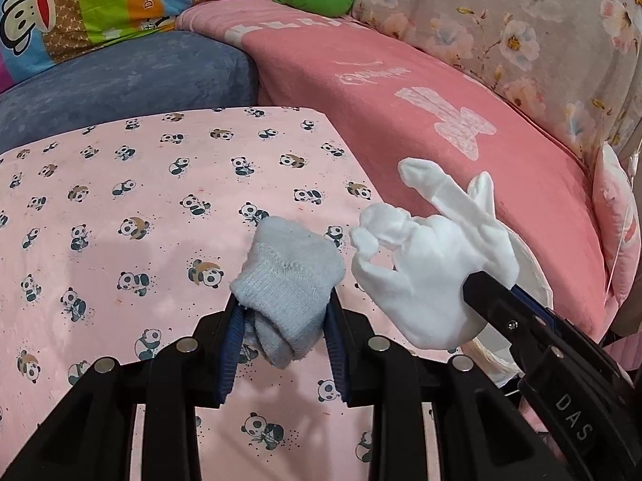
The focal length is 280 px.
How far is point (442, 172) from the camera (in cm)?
13.9
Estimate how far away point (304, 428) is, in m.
0.190
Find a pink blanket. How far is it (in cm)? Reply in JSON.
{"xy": [394, 103], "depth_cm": 47.7}
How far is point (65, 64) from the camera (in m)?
0.561
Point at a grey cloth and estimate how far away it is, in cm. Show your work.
Pixel: (292, 270)
Opposite edges: (240, 273), (325, 312)
Span in the image = √((325 − 240)² + (312 − 273)²) = 94 px
Physical span ≈ 3.4 cm
Distance from the camera = focal length × physical span ÷ span in the image = 280 × 3.4 ÷ 94 = 10.1 cm
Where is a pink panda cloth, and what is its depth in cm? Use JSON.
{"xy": [100, 240], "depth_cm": 26.6}
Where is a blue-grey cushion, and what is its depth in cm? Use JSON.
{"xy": [167, 72], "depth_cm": 57.1}
